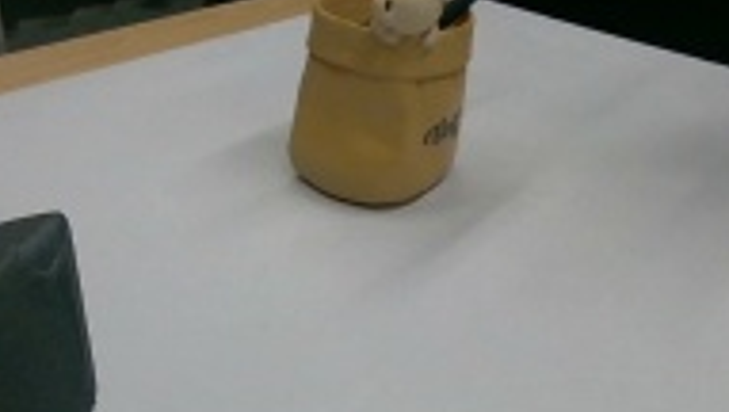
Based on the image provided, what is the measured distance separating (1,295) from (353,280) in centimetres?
25.6

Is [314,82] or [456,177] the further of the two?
[456,177]

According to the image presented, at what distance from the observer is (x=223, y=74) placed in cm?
50.4

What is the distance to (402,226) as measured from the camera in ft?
1.190

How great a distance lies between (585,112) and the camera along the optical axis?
0.503 meters

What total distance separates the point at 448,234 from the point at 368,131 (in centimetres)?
5.6

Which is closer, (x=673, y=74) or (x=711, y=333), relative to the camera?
(x=711, y=333)

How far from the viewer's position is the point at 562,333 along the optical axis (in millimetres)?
300

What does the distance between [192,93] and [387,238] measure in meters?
0.176

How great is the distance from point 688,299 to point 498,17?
395 mm

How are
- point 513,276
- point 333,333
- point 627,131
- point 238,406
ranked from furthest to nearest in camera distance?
point 627,131, point 513,276, point 333,333, point 238,406

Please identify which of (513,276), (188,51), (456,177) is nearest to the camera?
(513,276)

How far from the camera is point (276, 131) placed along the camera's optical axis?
0.438m

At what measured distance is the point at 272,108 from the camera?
1.524ft

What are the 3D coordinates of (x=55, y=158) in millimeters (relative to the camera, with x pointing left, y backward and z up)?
(140, -393, 21)

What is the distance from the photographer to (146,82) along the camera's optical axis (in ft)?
1.579

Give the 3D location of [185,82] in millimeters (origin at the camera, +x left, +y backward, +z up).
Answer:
(100, -486, 69)

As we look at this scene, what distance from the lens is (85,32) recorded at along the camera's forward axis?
2.541 meters

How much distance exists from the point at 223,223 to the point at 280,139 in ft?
0.295

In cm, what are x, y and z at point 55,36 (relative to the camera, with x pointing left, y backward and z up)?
(86.6, -245.3, 47.4)

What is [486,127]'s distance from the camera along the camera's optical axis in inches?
18.46

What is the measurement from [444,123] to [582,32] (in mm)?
327

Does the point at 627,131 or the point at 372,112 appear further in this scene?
the point at 627,131
